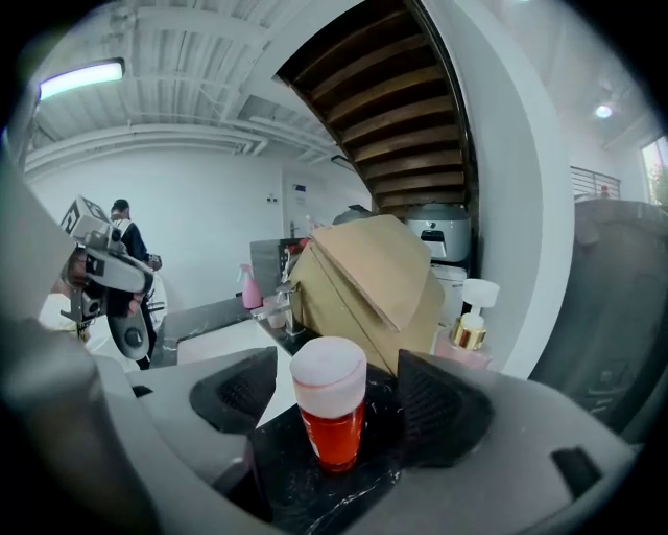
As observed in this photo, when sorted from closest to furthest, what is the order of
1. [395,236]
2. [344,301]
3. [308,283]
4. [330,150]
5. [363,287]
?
[363,287]
[344,301]
[308,283]
[395,236]
[330,150]

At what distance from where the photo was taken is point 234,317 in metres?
0.57

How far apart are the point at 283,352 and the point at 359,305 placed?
280 millimetres

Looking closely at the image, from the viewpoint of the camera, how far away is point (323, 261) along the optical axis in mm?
342

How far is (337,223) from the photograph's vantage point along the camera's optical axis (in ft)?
4.87

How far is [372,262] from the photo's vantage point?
0.34 m

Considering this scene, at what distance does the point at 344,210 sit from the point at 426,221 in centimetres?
276.6

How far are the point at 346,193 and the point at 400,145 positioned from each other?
7.466ft

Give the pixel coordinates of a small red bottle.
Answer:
(331,419)

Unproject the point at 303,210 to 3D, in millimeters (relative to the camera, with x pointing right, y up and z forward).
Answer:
(-623, 1123, 2811)

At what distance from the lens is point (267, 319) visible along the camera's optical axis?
568 mm

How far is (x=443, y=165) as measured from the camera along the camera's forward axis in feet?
4.28

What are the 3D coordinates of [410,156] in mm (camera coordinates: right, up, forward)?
(849, 1304, 1466)

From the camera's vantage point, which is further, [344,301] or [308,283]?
[308,283]

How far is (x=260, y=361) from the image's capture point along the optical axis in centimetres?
6.8

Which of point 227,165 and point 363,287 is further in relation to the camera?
point 227,165

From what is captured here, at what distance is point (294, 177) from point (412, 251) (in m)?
2.81

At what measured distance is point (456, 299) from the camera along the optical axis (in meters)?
0.68
